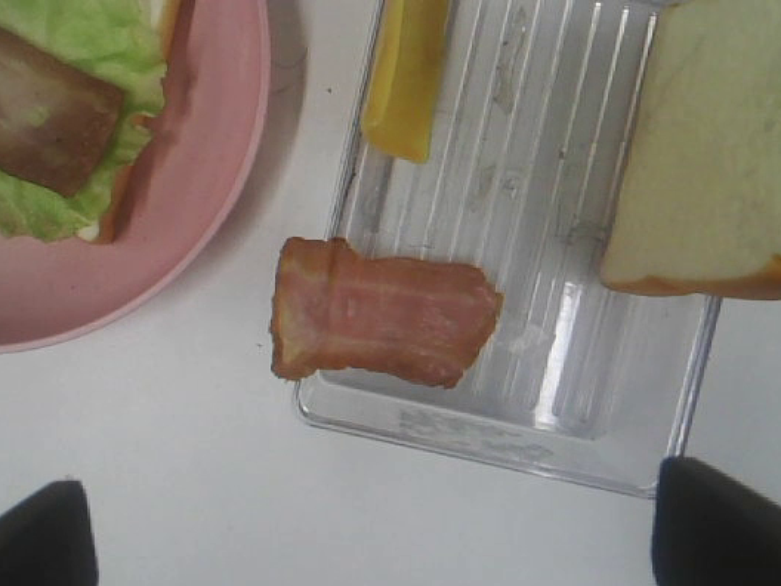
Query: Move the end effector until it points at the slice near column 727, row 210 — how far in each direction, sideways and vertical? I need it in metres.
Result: Right 0.106 meters / up 0.027 meters.
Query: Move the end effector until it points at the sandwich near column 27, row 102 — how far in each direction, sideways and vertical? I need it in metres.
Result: Left 0.112 meters / up 0.053 meters.
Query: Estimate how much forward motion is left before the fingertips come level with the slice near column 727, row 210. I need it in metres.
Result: 0.108 meters.
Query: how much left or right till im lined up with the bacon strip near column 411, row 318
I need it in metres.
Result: Right 0.021 meters.
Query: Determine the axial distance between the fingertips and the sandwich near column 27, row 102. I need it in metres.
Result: 0.167 meters.
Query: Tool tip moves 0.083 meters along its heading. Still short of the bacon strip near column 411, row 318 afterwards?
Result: Yes.
